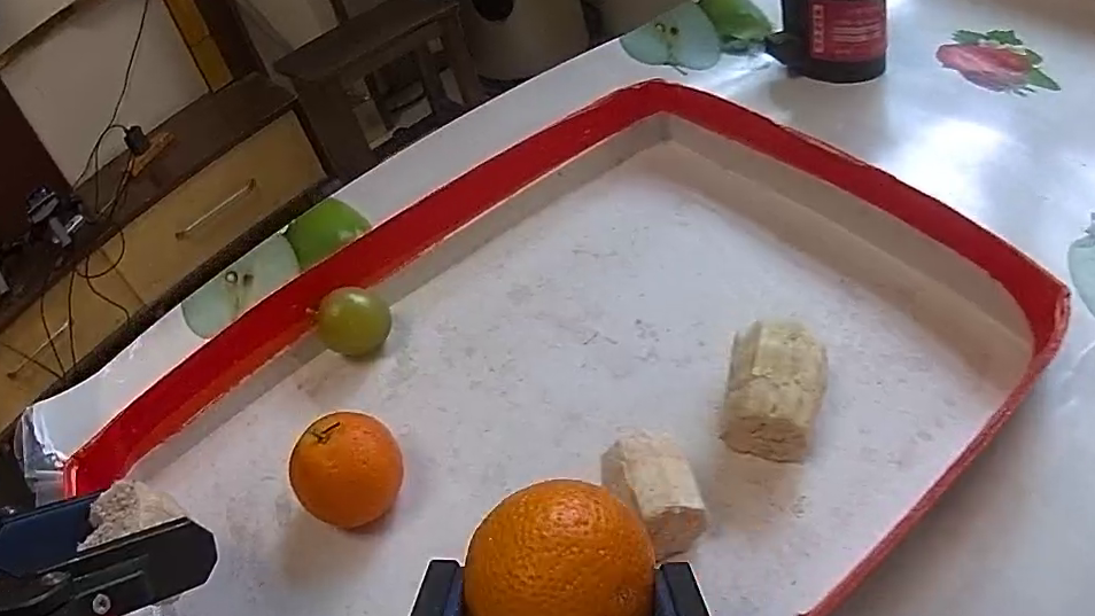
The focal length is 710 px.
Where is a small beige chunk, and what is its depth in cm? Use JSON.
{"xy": [647, 472], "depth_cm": 17.6}
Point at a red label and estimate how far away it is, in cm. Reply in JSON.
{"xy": [845, 26], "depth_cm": 29.5}
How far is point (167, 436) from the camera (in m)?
0.25
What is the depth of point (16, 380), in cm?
136.6
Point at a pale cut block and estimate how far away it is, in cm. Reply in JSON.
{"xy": [775, 368], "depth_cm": 18.6}
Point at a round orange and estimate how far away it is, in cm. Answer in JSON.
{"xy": [558, 564], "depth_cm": 10.8}
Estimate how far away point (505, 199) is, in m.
0.28
